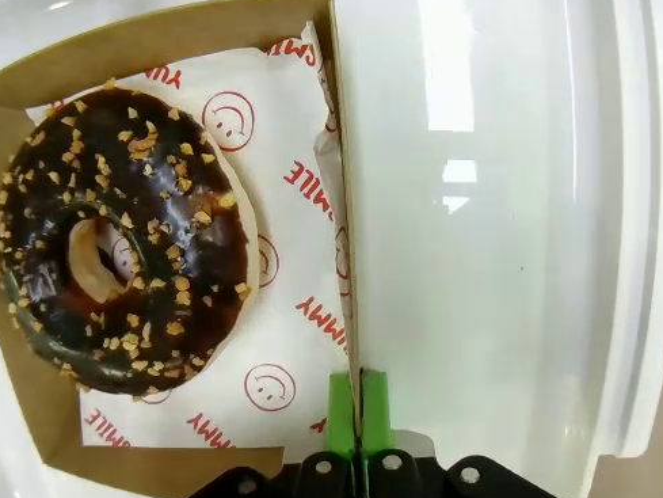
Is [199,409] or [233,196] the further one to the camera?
[199,409]

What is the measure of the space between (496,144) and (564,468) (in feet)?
0.364

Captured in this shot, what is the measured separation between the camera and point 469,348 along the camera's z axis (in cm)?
14.8

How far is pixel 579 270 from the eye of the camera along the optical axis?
0.136 m

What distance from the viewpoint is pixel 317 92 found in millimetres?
136

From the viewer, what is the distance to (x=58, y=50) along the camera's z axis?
11.9cm

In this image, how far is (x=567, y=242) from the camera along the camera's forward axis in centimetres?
13.5

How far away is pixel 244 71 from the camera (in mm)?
134

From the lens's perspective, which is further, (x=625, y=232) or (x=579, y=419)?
(x=579, y=419)

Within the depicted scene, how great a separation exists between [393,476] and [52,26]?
0.183m

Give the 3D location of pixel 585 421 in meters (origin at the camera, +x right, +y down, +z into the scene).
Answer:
(0.081, 0.054, 0.136)

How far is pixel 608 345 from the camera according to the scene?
125 mm

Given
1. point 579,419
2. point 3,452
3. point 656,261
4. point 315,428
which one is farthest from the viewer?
point 3,452

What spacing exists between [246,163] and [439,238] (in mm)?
61

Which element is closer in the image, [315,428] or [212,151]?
[212,151]

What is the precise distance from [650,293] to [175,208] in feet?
0.421

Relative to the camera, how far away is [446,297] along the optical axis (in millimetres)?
146

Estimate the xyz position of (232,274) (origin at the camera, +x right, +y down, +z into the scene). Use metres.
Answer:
(-0.025, 0.007, 0.124)

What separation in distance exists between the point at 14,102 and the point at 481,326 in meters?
0.172

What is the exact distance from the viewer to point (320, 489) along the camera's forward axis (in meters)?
0.092

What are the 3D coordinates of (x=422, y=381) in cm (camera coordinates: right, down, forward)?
(2.9, 4.2, 15.2)

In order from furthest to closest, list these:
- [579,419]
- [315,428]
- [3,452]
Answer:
[3,452] → [315,428] → [579,419]

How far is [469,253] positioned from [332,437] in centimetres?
6.6
